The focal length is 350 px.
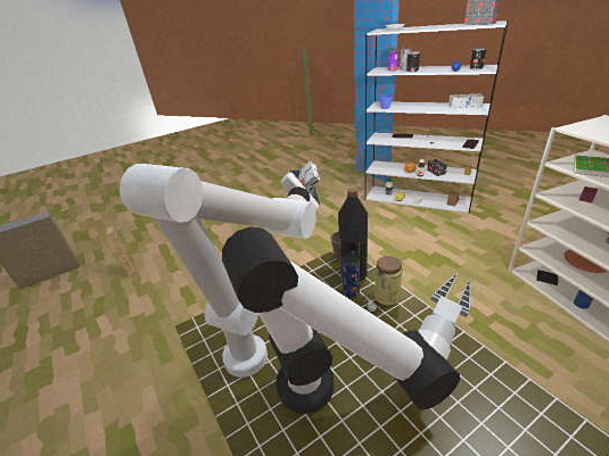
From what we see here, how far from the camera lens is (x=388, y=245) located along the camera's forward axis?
2.32 metres

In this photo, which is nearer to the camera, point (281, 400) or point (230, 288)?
point (230, 288)

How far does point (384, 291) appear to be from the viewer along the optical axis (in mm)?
1004

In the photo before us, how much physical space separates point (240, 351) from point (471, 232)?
1.99 metres

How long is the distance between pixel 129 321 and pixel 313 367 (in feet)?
5.28

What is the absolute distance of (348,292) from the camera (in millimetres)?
1064

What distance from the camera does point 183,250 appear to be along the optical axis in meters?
0.63

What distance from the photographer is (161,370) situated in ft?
5.45

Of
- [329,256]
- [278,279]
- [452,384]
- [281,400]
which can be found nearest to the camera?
[278,279]

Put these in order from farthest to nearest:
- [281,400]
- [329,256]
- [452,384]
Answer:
[329,256], [281,400], [452,384]

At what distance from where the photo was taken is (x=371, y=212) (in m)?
2.69

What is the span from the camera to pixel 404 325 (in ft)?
3.17

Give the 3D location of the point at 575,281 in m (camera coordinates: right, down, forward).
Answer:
(1.287, 0.255, 1.660)

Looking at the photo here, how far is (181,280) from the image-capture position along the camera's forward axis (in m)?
2.22

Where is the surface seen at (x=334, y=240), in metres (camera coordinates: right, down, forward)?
(0.105, 0.045, 1.243)

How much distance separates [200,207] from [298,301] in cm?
23.3

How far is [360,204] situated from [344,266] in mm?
186

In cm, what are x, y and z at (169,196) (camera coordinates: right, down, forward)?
(-20.4, -4.8, 53.2)

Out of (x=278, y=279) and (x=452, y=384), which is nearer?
(x=278, y=279)

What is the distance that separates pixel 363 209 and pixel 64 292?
212.9 centimetres

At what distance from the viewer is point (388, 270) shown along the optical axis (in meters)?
0.96

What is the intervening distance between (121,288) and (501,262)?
2.33 metres
